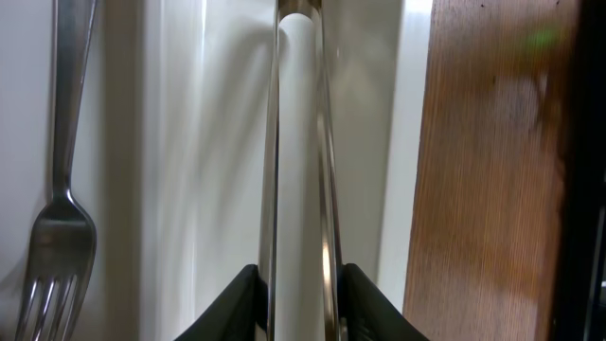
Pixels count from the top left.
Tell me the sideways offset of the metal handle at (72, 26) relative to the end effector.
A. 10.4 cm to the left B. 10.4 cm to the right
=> A. 10.4 cm to the left
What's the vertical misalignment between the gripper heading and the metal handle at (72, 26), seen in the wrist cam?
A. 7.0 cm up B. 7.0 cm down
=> A. 7.0 cm up
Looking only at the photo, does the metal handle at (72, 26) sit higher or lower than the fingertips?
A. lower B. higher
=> B. higher
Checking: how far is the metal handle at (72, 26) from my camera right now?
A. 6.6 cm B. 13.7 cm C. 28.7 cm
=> B. 13.7 cm
